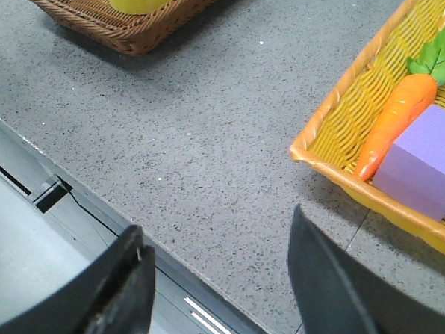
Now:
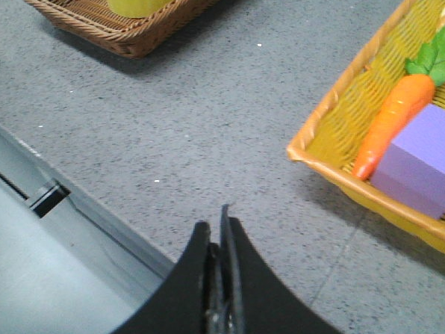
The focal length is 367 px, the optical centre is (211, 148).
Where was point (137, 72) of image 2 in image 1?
[138, 70]
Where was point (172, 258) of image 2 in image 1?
[175, 256]
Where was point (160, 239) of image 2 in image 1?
[163, 237]
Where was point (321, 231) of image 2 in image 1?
[323, 230]
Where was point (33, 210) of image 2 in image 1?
[36, 205]
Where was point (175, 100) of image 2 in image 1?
[177, 98]
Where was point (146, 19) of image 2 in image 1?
[148, 16]
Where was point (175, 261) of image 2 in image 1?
[178, 258]
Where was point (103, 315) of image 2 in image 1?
hidden
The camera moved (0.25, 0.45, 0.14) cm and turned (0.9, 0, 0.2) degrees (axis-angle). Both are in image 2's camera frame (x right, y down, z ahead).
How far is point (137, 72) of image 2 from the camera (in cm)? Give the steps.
In image 1: (138, 70)
Lens distortion: small
Without the rotation = (138, 70) rotated by (-0.9, 0, -0.2) degrees = (138, 76)
Parallax in y = 76 - 72 = 4 px, too small to triangulate
Estimated depth ≈ 46.9 cm
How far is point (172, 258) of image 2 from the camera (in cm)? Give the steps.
In image 1: (175, 256)
Lens distortion: small
Without the rotation = (175, 256) rotated by (-0.9, 0, -0.2) degrees = (175, 262)
Parallax in y = 262 - 258 = 4 px, too small to triangulate
Estimated depth ≈ 31.2 cm
